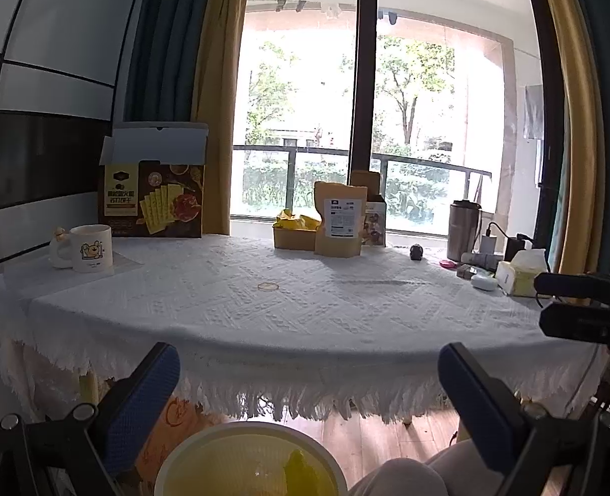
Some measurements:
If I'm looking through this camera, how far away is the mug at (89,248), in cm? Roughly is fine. 50 cm
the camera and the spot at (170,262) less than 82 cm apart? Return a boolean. True
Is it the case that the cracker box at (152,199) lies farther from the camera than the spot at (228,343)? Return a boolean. True
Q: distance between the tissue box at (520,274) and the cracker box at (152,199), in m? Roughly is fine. 0.94 m
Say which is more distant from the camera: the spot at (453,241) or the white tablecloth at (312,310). The spot at (453,241)
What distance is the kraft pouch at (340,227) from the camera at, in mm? 765 mm
